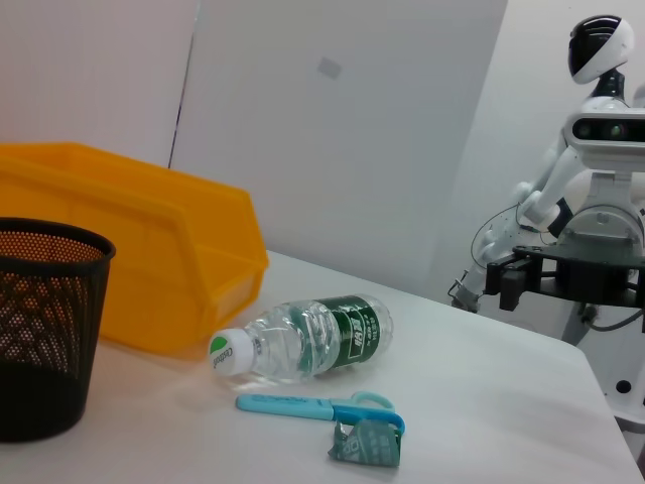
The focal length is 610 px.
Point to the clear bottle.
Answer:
(302, 339)

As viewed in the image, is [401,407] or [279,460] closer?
[279,460]

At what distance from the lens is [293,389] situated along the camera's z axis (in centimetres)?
47.2

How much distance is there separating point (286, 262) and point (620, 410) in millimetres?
1545

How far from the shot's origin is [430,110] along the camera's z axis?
806mm

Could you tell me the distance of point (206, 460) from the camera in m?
0.36

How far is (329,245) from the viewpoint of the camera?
2.842ft

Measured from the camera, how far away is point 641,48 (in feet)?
7.47

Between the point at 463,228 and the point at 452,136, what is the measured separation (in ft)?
5.43

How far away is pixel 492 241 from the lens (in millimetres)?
1925

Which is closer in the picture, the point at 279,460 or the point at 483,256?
the point at 279,460

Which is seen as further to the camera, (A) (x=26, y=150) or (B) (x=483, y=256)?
(B) (x=483, y=256)

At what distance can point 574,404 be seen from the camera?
580mm

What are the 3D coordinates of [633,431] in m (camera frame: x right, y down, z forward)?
(0.963, 0.566, 1.879)

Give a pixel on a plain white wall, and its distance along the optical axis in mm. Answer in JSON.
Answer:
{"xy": [333, 121], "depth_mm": 834}

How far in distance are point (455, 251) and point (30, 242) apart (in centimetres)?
217.0

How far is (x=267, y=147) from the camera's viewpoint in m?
0.86

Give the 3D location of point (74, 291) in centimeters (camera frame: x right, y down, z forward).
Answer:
(-12.9, 2.5, 33.2)

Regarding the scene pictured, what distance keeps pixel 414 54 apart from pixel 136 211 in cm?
49.4
